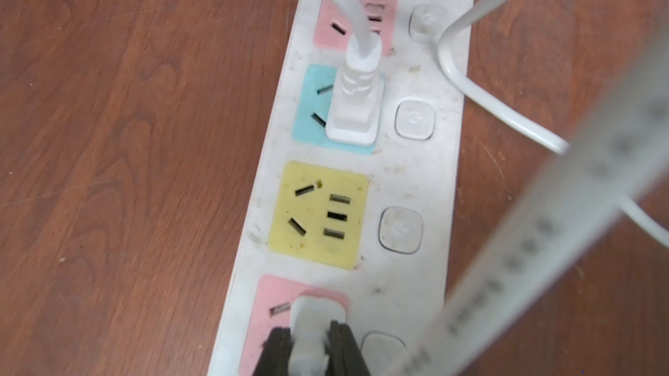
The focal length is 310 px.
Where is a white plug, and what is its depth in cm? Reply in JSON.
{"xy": [359, 85], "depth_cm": 11.0}
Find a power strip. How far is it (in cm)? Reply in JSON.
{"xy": [368, 259], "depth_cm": 11.2}
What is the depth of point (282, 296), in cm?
11.1
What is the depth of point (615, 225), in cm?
13.4
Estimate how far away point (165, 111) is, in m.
0.168
